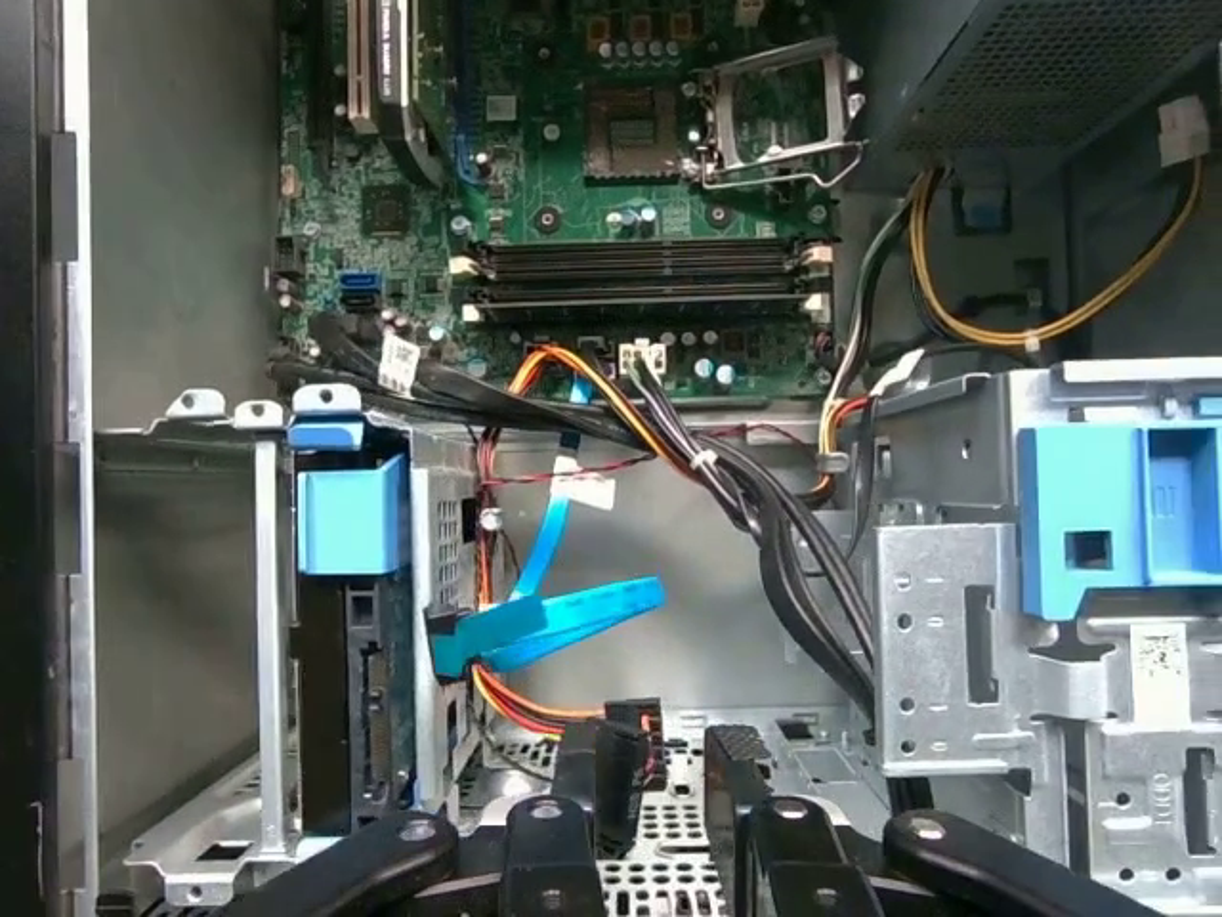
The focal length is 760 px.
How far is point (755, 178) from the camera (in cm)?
32.8
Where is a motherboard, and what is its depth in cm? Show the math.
Location: (510, 180)
Opposite edges: (282, 189), (835, 205)
Span in the image = √((835 − 282)² + (205 − 189)²) = 553 px
Real span ≈ 24.2 cm
Distance = focal length × real span / span in the image = 760 × 24.2 / 553 = 33.3 cm
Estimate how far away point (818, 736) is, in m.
0.334
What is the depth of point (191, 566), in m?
0.267
